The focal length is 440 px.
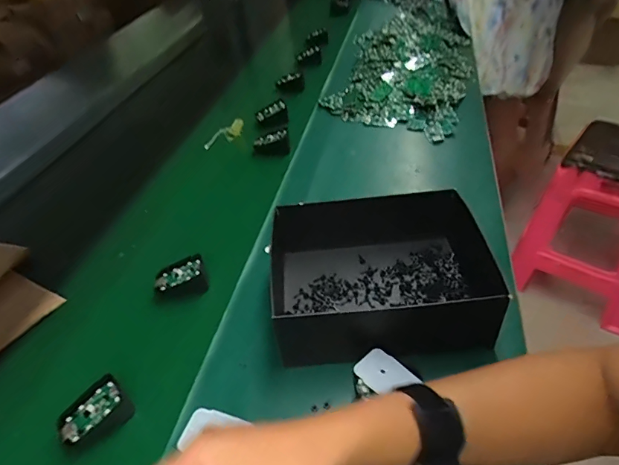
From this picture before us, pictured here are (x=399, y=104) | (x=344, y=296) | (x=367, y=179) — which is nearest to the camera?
(x=344, y=296)

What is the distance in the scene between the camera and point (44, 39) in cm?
186.3

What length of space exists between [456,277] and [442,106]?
19.72 inches

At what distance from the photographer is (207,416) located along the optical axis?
1.435 feet

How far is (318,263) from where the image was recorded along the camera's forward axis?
0.58 meters

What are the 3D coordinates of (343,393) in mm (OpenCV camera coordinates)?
(34, 161, 441)

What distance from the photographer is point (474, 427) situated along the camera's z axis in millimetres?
344

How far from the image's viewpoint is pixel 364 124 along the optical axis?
3.004 feet

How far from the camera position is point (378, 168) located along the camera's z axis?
2.574ft

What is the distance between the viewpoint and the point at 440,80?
1.03 m

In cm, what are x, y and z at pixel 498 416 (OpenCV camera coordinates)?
(14.6, 14.2, 33.9)

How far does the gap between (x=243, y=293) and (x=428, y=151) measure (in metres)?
0.44

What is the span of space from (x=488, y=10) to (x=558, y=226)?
0.73 m

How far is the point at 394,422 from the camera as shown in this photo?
0.30 metres

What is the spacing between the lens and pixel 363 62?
114.0 cm

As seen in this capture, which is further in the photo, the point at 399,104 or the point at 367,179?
the point at 399,104

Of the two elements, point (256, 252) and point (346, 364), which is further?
point (256, 252)

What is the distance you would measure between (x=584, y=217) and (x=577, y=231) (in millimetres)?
64

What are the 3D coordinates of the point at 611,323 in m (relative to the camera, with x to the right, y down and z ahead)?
(0.937, 0.280, 1.357)

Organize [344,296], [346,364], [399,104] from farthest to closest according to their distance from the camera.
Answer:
[399,104], [344,296], [346,364]

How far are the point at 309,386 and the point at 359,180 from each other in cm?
43.6

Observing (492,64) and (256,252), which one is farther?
(492,64)

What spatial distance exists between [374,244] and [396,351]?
189 millimetres
